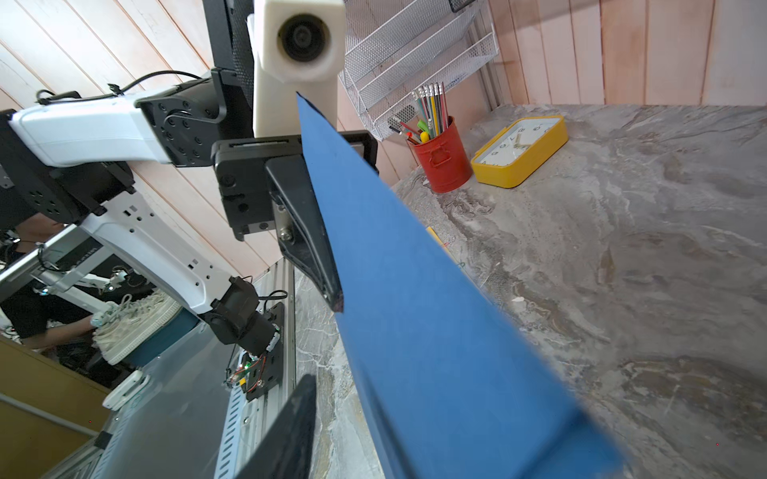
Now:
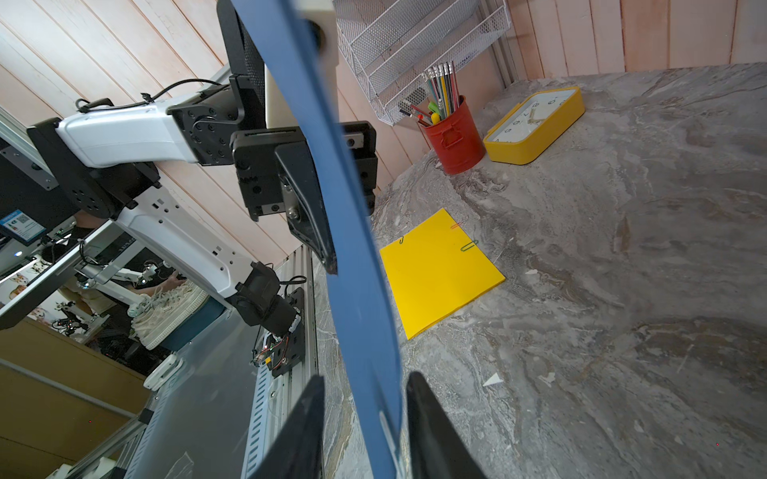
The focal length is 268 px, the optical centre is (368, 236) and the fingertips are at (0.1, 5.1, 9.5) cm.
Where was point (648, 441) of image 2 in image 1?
out of view
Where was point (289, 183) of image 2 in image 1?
[283, 202]
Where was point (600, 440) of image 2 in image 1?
out of view
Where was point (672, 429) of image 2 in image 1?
[661, 476]
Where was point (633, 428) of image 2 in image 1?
[622, 473]
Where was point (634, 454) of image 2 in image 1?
out of view
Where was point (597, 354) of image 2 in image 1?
[584, 391]
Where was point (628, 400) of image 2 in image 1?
[617, 443]
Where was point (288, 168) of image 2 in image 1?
[281, 186]
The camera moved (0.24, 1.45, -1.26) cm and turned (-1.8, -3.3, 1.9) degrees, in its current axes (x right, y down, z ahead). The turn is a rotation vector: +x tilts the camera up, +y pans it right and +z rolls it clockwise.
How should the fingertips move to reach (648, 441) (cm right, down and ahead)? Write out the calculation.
In image 1: out of view, so can't triangulate
Estimated depth ≈ 19.3 cm
Right of the camera ≈ 20.3 cm
Down from the camera ≈ 13.8 cm
Offset = (right, down, depth) − fingertips = (20.3, 13.8, 19.3) − (0.1, 5.1, 9.5) = (20.2, 8.7, 9.8) cm
Between the fingers? no
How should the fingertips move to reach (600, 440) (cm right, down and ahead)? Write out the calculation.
In image 1: out of view, so can't triangulate
Estimated depth ≈ 20.7 cm
Right of the camera ≈ 18.0 cm
Down from the camera ≈ 14.8 cm
Offset = (right, down, depth) − fingertips = (18.0, 14.8, 20.7) − (0.1, 5.1, 9.5) = (17.9, 9.7, 11.2) cm
Between the fingers? no
